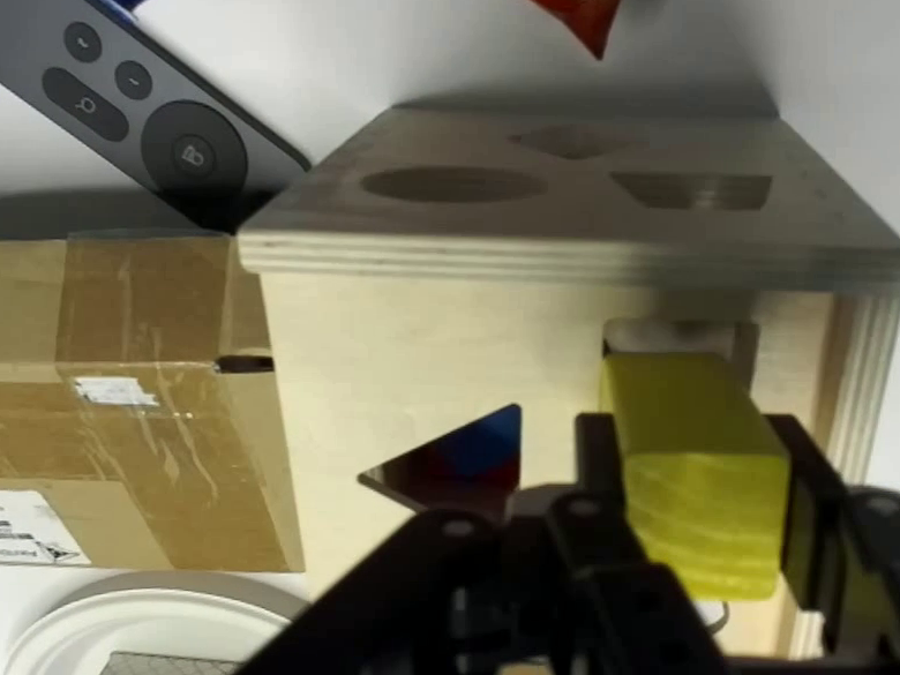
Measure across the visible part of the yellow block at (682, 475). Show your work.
True size ≈ 2.8 cm
Edges: (623, 475), (789, 475)
Apparent size = 789 - 623 = 166 px
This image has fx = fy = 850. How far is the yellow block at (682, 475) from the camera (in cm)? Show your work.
Depth = focal length · true size / apparent size = 850 · 2.8 / 166 = 14.3 cm
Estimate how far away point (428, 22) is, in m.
0.288
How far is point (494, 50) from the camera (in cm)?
29.0
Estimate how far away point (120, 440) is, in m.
0.290
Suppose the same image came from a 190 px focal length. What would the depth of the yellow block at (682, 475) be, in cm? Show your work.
Depth = focal length · true size / apparent size = 190 · 2.8 / 166 = 3.2 cm
